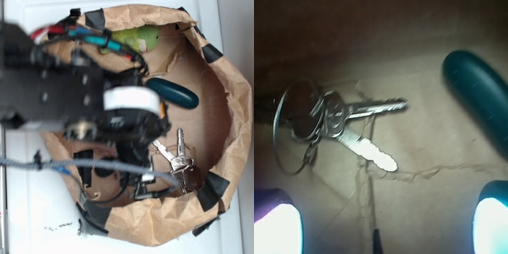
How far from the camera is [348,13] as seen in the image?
0.128 meters

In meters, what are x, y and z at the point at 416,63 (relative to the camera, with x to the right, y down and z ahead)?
(0.023, -0.042, 0.150)

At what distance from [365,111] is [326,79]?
0.035 meters

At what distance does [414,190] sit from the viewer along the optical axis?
0.428 feet

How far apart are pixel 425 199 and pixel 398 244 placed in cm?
2.8

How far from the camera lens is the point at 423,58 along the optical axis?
0.490ft

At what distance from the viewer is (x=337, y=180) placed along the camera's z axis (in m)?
0.133

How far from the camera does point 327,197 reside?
0.131m

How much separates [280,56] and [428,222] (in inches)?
5.21

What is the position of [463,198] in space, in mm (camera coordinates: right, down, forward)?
(46, 40, 128)

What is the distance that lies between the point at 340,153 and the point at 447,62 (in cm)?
8.4

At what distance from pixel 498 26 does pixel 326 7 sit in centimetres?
10.3

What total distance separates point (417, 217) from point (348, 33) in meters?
0.115

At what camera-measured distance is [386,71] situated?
150mm

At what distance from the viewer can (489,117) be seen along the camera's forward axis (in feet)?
0.410

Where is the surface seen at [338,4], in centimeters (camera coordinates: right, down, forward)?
(-2.3, -6.6, 12.2)

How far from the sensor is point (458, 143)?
0.447ft

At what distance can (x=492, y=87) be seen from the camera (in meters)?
0.124
